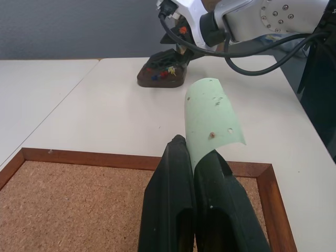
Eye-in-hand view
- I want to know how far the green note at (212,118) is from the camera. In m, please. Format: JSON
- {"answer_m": 0.077}
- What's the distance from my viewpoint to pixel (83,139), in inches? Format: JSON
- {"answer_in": 11.6}
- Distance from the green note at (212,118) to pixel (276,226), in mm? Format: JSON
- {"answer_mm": 154}
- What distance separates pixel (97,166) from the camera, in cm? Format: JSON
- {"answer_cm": 23.8}
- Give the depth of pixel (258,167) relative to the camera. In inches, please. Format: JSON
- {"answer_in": 8.6}
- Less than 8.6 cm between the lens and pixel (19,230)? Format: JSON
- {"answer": false}
